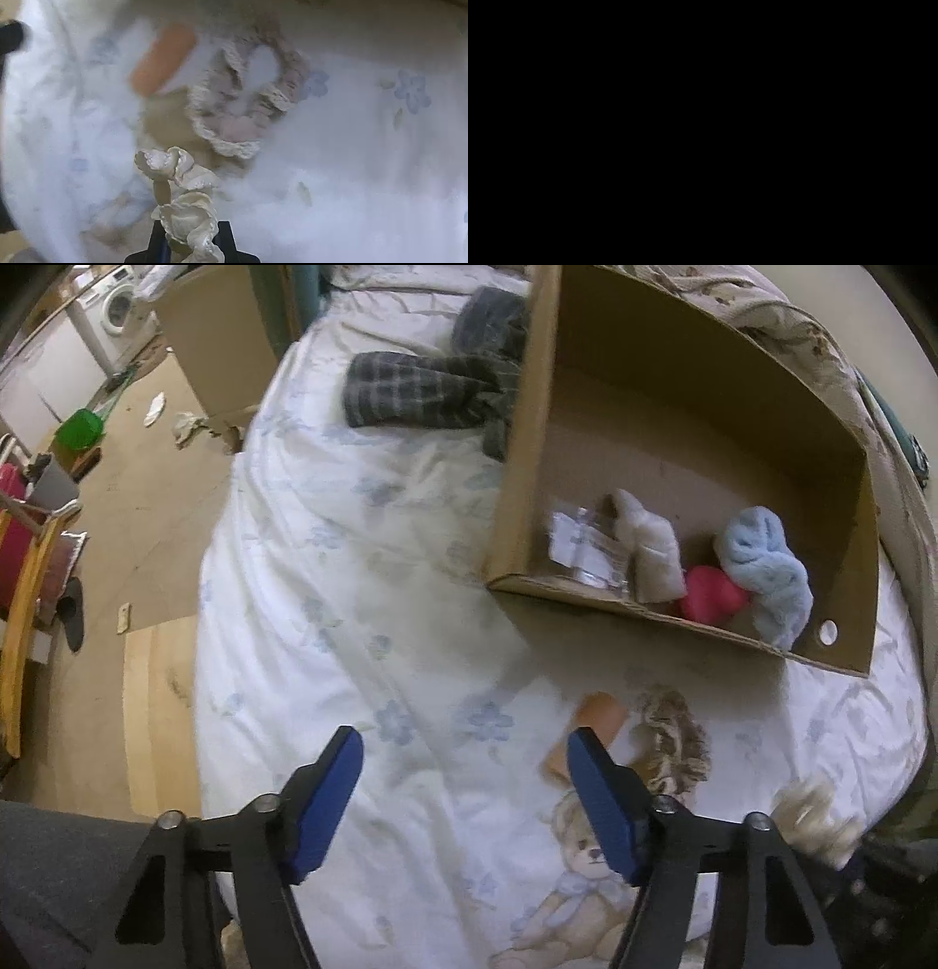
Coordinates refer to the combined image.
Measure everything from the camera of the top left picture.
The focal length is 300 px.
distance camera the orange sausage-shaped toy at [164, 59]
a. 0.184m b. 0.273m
a
